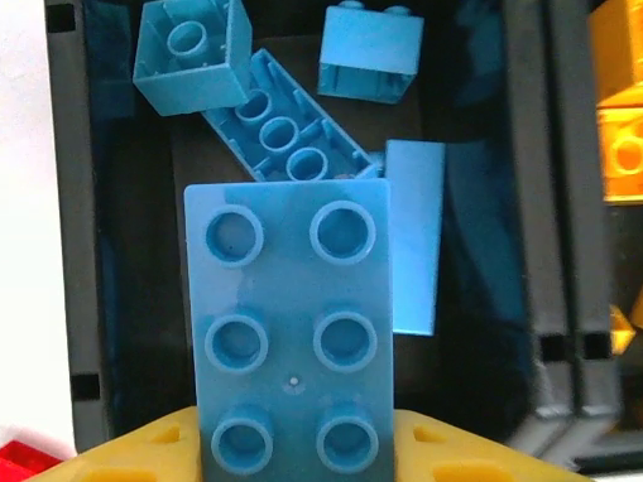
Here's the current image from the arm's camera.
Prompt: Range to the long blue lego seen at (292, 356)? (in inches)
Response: About 3.0 in.

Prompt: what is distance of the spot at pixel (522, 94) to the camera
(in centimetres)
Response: 12.2 cm.

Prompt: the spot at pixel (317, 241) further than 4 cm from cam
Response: yes

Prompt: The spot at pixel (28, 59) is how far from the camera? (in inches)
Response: 7.6 in from the camera.

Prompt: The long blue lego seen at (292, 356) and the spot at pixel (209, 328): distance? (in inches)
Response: ~0.5 in

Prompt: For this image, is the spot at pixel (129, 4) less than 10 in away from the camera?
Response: yes

